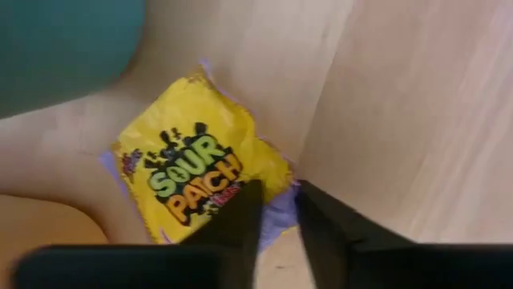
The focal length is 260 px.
Should the camera pan right to bring the teal bin located at (70, 38) to the centre of the shot?

no

If the left and right halves of the photo were swapped, would the part of the teal bin located at (70, 38) end up in the right half?

yes

